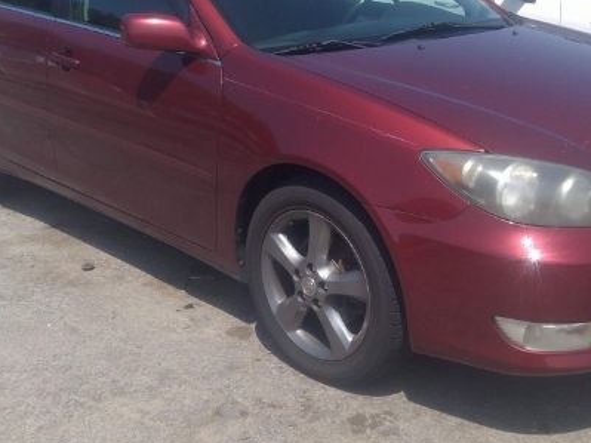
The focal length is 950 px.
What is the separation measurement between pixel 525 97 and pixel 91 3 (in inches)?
82.3

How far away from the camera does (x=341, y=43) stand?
3.73 meters

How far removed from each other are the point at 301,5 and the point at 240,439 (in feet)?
5.92

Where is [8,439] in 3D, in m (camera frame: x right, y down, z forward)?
(-0.95, 0.72, 3.29)

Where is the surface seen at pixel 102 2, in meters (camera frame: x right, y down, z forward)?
(-0.87, -0.99, 4.25)

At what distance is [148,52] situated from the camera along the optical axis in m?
3.92

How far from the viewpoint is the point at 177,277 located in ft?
15.0

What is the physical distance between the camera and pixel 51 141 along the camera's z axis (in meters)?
4.60

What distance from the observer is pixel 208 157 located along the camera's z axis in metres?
3.69

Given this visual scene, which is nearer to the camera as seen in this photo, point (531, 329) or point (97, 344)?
point (531, 329)

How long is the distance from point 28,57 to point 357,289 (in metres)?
2.23

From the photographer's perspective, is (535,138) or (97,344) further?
(97,344)

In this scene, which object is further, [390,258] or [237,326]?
[237,326]

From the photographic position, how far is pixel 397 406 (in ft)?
11.1

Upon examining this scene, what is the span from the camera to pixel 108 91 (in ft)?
13.5

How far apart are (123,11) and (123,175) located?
2.35 feet

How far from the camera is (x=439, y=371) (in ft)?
11.9

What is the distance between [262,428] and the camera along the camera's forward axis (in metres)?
3.28

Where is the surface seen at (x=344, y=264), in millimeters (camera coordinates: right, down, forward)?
(172, 148, 3369)

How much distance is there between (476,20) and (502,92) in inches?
44.1

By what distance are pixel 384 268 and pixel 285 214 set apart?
1.61 ft
